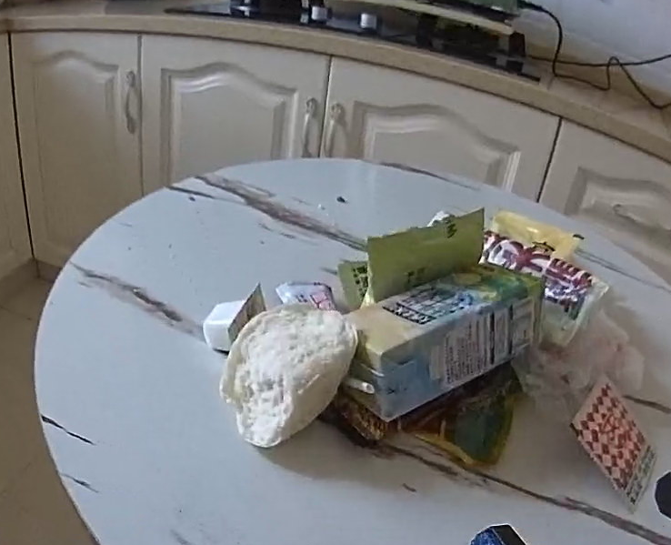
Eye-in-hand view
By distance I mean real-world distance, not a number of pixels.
the spot at (62, 356) → the spot at (513, 137) length:
0.81 m.
the spot at (415, 132) to the spot at (588, 58) straight line:
0.69 m.
relative depth the spot at (588, 58) wrt the spot at (62, 356):
0.96 m.
line length the spot at (263, 427) to the spot at (655, 333):
0.43 m.
the spot at (655, 333) distance from viewpoint:
0.55 m.
the spot at (207, 261) range from camera:
0.52 m.
the spot at (263, 427) z-depth:
0.35 m.
the spot at (513, 137) depth:
0.96 m.
